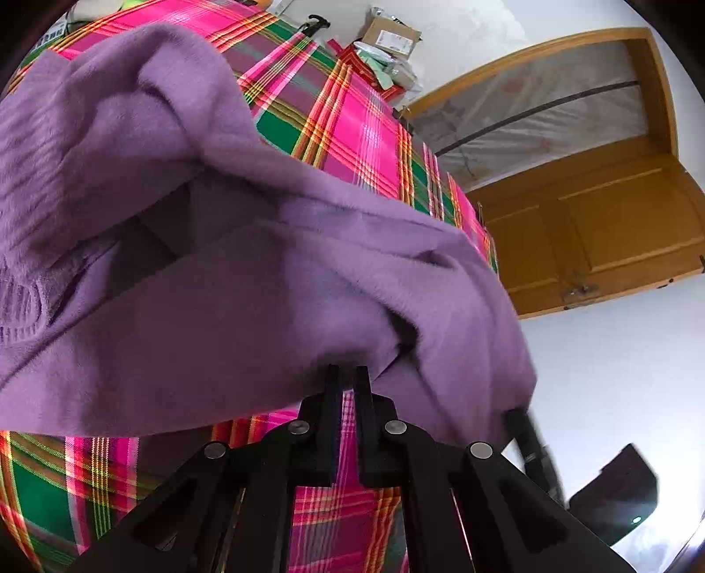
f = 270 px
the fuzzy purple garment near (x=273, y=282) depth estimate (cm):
11
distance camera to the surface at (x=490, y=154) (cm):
139
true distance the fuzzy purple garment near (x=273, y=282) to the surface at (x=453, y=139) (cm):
174
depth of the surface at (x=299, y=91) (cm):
20
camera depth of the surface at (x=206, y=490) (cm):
5
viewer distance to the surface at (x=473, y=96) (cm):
106
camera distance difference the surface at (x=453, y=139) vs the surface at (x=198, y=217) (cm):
125
